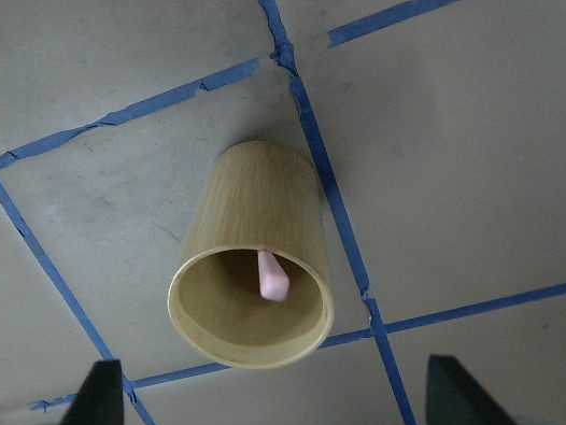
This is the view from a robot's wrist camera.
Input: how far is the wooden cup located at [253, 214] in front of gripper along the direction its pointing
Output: 9.9 cm
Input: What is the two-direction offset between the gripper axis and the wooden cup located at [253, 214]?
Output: 0.3 cm to the left, 3.6 cm up
